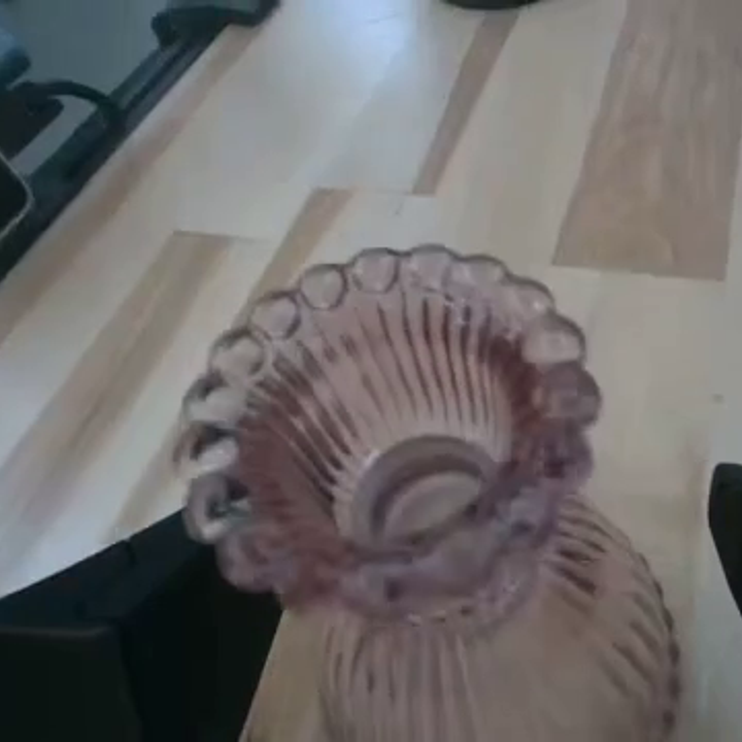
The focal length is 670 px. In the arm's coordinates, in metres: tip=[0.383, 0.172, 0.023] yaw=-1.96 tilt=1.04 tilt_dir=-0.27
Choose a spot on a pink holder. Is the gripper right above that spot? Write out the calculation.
Pink holder: pixel (402, 485)
Where the gripper would land: (510, 486)
Offset right in the picture ≈ -0.011 m
Offset up in the picture ≈ -0.013 m
Picture right, in the arm's axes = (cos(yaw), sin(yaw)) = (cos(-1.96), sin(-1.96)) = (-0.379, -0.925)
Picture up, in the arm's axes = (-sin(yaw), cos(yaw)) = (0.925, -0.379)
Move = offset right × picture right + offset up × picture up = -0.011 × (-0.379, -0.925) + (-0.013) × (0.925, -0.379) = (-0.008, 0.015) m
Goal = tip + move = (0.383, 0.172) + (-0.008, 0.015) = (0.375, 0.187) m
Distance to move = √((-0.008)² + 0.015²) = 0.017 m
Lined up (within 0.02 m)? 0.017 < 0.02, so yes
